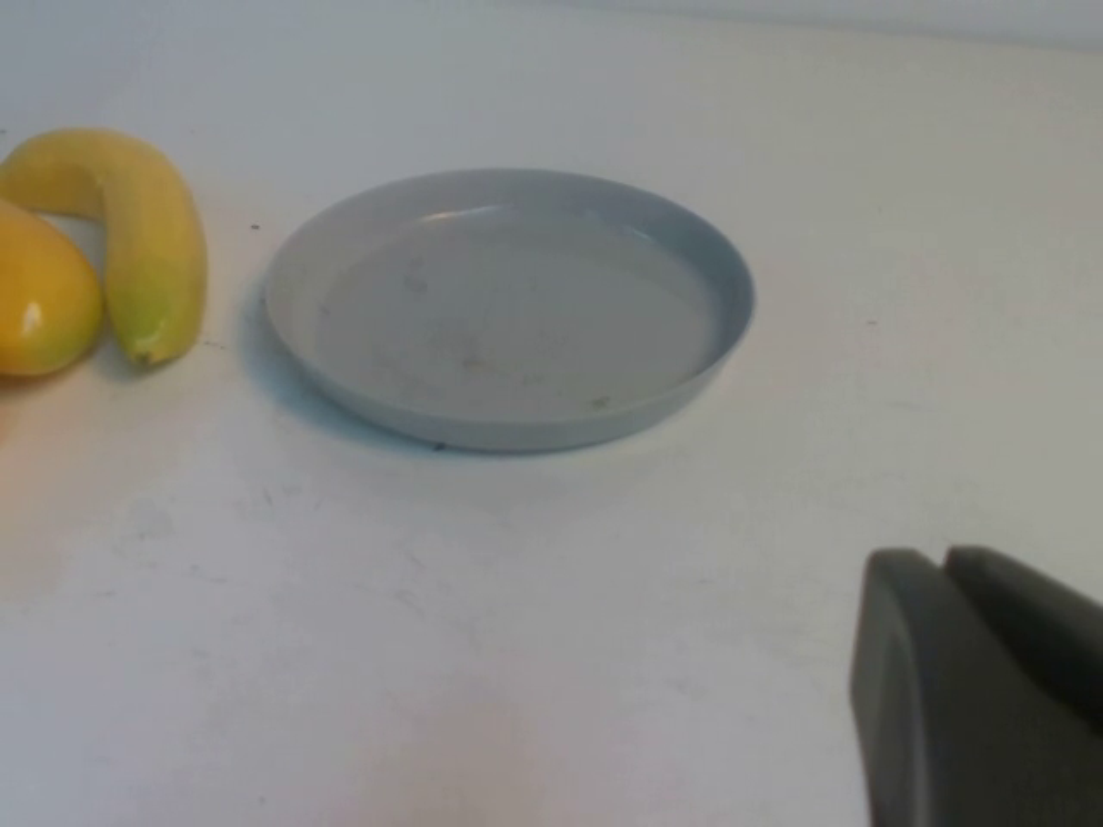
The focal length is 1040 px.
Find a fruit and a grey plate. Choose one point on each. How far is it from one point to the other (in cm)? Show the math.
Fruit: pixel (35, 297), depth ≈ 35.9 cm
Grey plate: pixel (517, 424), depth ≈ 34.9 cm
Offset in the image plane ≈ 17.0 cm
Depth offset = 35.9 - 34.9 = 1.0 cm
Straight-line distance = √(offset in the image plane² + depth offset²) = √(17.0² + 1.0²) = 17.0 cm
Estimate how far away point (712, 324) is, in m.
0.42
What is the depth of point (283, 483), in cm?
34.7
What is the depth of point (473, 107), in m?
0.60
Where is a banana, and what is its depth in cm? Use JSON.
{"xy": [150, 224], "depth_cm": 40.2}
